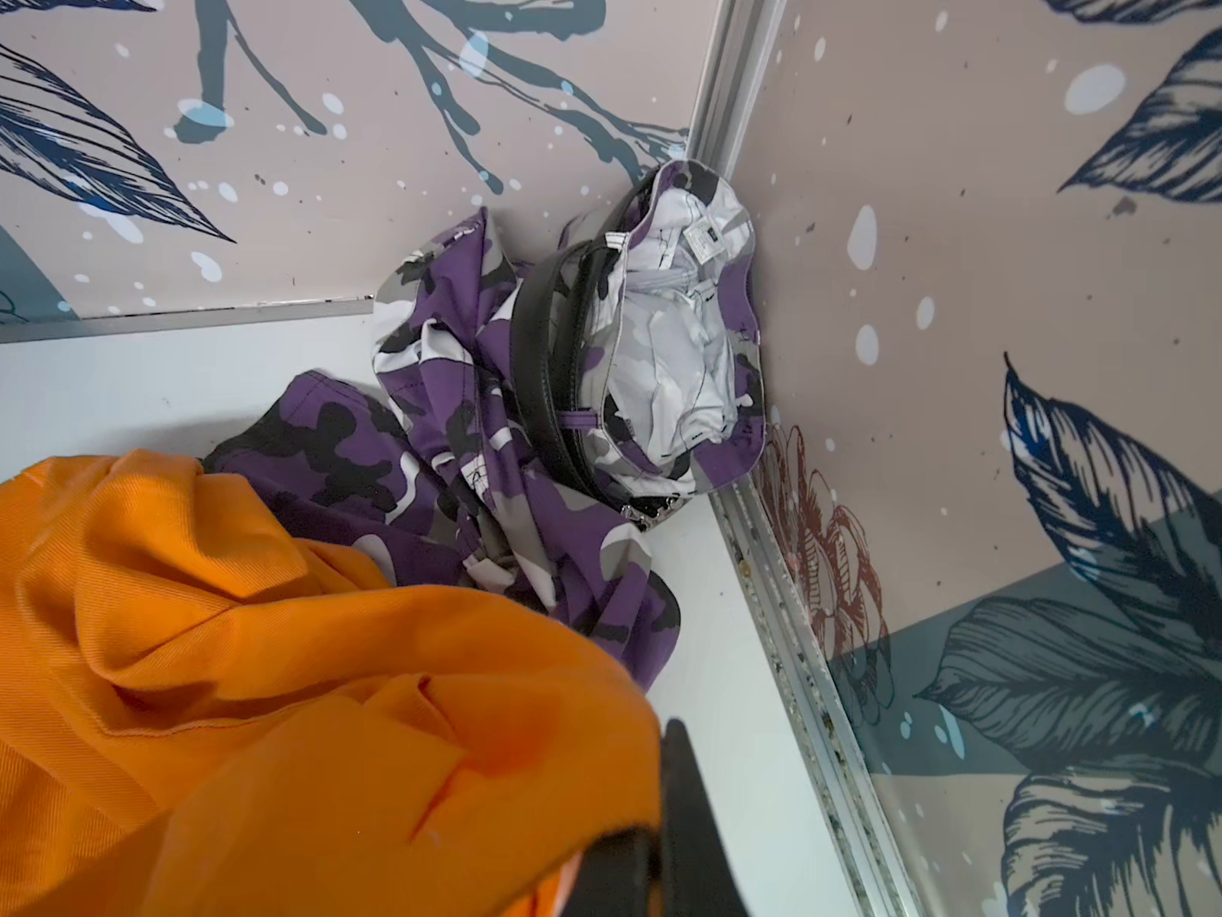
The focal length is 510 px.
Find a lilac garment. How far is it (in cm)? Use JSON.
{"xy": [420, 482], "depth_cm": 41.0}
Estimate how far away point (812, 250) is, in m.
0.381
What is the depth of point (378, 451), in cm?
42.9
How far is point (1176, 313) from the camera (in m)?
0.176
